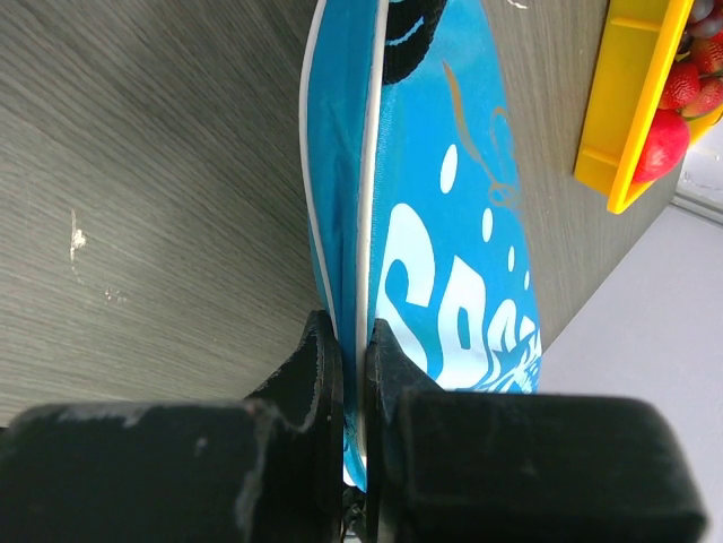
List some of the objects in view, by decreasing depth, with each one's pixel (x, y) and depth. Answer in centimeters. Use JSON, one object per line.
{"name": "red strawberry", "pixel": [668, 139], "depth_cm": 41.5}
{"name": "red strawberry", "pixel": [682, 85], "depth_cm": 38.5}
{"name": "dark grape", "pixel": [686, 41], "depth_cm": 38.0}
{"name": "yellow plastic bin", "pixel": [641, 39], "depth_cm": 33.9}

